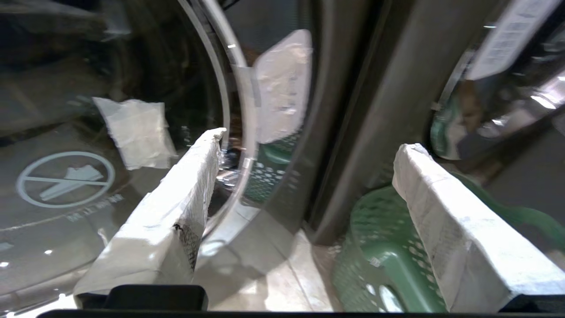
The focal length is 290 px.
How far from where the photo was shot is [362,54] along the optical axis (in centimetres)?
28.3

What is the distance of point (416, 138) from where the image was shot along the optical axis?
423 millimetres

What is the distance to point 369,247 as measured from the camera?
74.5 cm

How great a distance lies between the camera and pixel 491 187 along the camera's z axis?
78.9 cm

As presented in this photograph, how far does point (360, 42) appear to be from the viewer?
0.886 ft

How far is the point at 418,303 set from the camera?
0.67m

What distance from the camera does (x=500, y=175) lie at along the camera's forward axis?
76.0 centimetres

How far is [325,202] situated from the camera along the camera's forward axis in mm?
516
